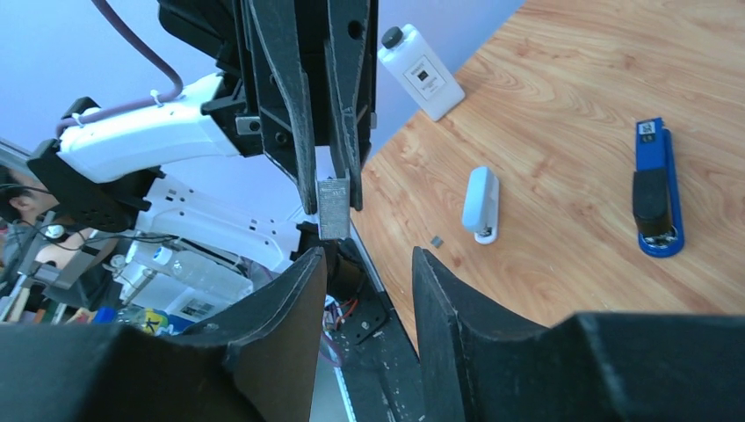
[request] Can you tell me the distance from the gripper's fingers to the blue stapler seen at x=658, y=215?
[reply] roughly 31.5 centimetres
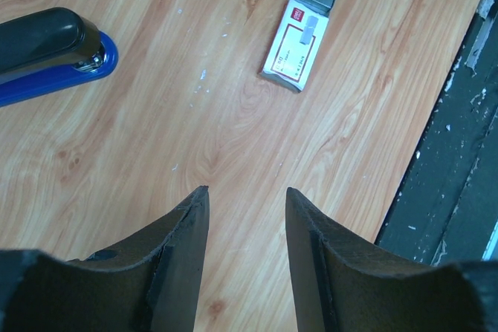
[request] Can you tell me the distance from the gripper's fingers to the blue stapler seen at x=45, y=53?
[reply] roughly 14.7 centimetres
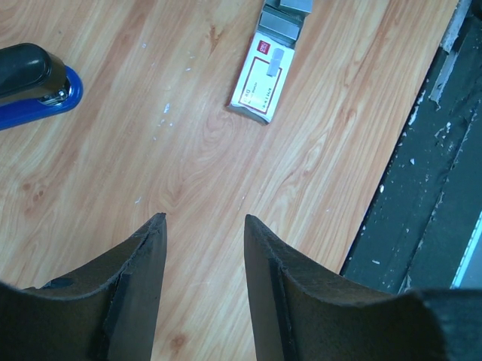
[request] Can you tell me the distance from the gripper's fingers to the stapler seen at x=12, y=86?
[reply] roughly 14.4 centimetres
